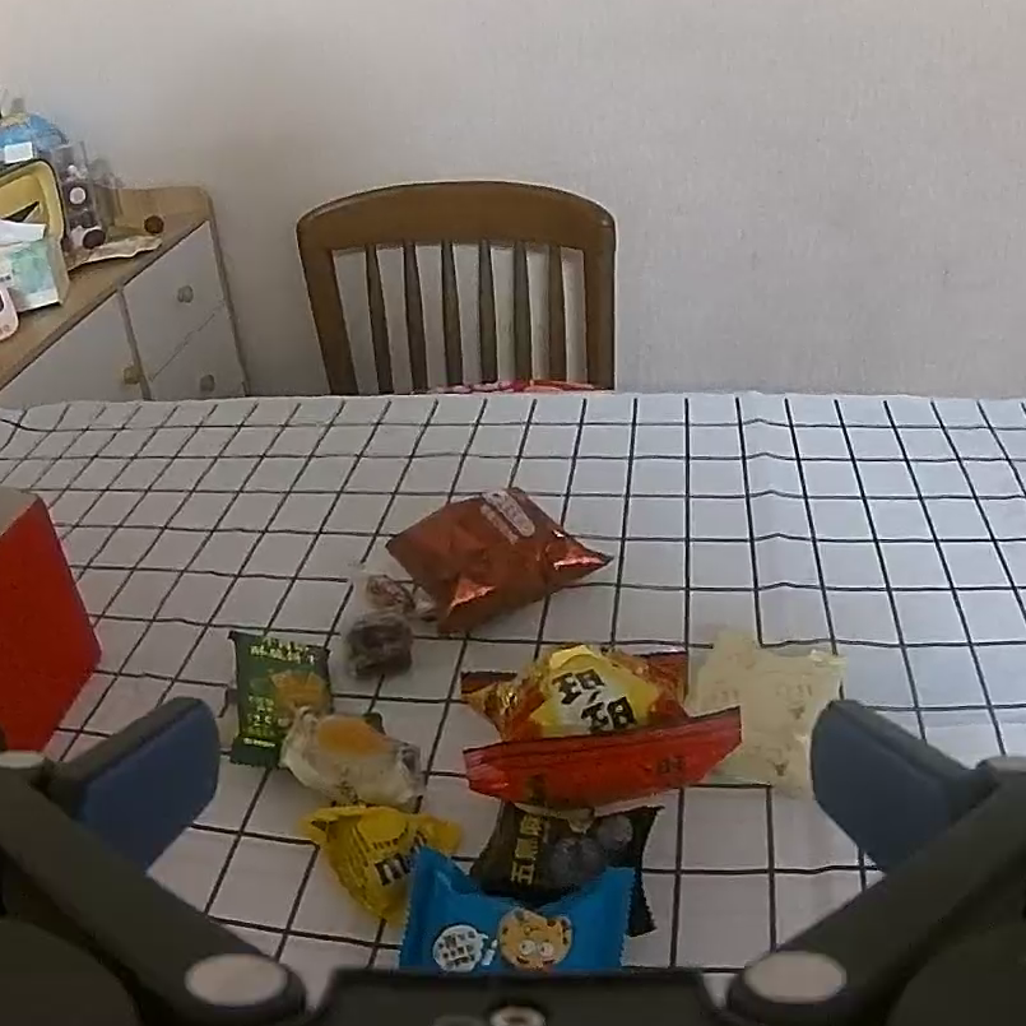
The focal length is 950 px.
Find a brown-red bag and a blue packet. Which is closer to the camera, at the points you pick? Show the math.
Brown-red bag: at (493, 552), depth ≈ 50.0 cm
Blue packet: at (459, 932), depth ≈ 30.4 cm
Depths: 30.4 < 50.0
Answer: blue packet
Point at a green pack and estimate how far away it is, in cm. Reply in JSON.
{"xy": [282, 678], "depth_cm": 44.6}
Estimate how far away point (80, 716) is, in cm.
45.8
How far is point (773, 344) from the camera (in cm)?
133.9
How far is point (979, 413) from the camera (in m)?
0.658
